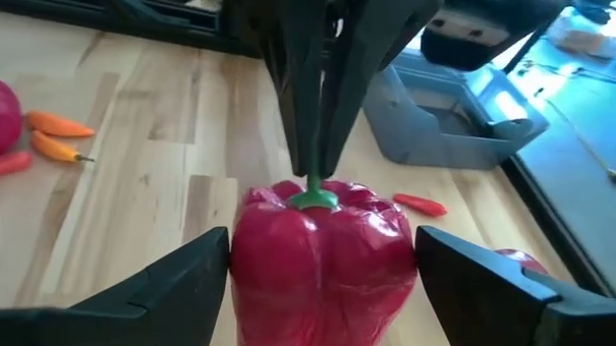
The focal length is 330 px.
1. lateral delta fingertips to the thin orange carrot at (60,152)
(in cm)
20.8 cm left
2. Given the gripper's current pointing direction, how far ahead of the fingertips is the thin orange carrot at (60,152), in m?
0.171 m
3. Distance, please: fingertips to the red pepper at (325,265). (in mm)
12 mm
